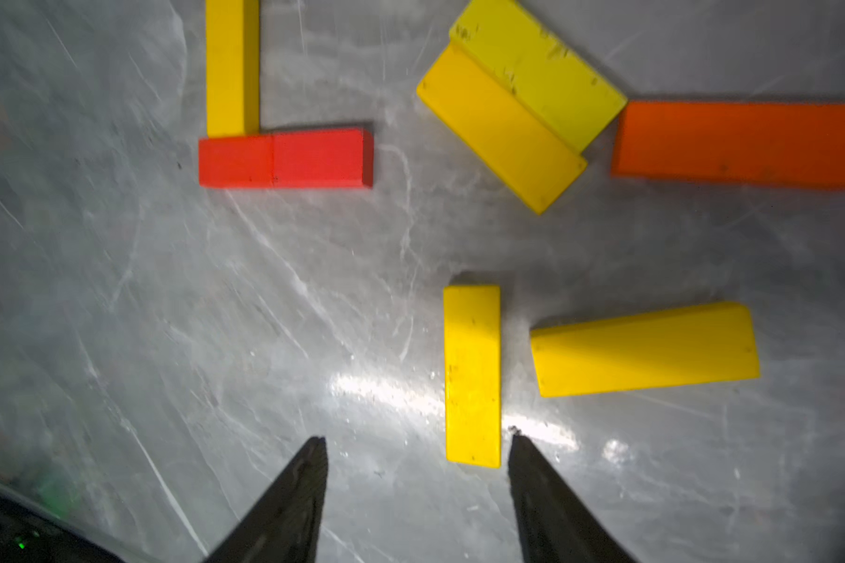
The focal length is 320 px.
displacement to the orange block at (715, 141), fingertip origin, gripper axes 13.1 centimeters to the right, 7.6 centimeters up, 8.2 centimeters forward
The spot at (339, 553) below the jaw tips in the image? Yes
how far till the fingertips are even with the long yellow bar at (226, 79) 16.6 centimeters
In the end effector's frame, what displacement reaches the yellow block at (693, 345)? 12.7 centimeters to the right, 0.0 centimeters up, 5.1 centimeters forward
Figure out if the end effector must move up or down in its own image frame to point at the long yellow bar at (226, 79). Up
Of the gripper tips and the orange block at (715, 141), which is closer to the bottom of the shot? The gripper tips
